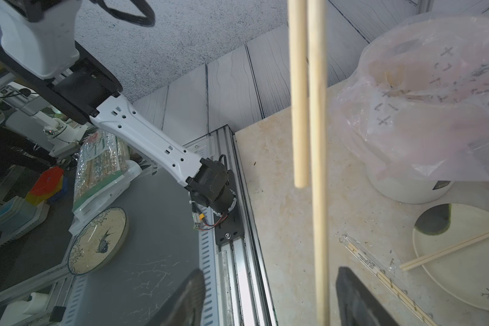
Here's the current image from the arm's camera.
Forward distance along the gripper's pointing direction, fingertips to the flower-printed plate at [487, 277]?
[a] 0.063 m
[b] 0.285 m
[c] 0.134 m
c
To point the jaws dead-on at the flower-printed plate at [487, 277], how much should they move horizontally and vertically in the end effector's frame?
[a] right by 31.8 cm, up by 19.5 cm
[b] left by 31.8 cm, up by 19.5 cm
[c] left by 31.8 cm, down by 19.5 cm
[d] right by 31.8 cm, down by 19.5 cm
d
